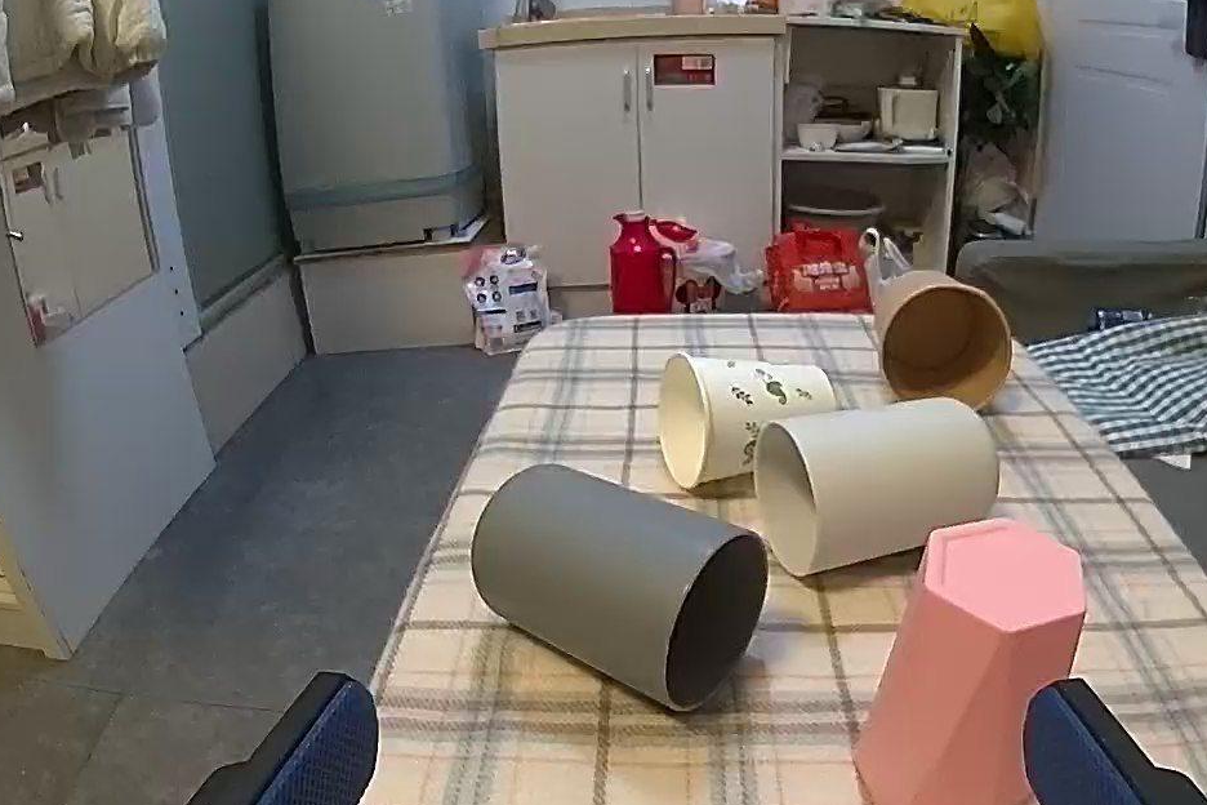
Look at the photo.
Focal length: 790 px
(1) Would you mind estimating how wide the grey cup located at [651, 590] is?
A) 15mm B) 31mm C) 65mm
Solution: C
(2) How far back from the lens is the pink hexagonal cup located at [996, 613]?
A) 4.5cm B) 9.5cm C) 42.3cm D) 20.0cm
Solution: D
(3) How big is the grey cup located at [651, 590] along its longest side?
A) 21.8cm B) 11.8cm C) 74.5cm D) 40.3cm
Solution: B
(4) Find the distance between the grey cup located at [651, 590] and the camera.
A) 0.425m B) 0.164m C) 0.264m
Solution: C
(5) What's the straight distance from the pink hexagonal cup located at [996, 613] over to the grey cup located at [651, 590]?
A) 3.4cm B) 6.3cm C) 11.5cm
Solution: C
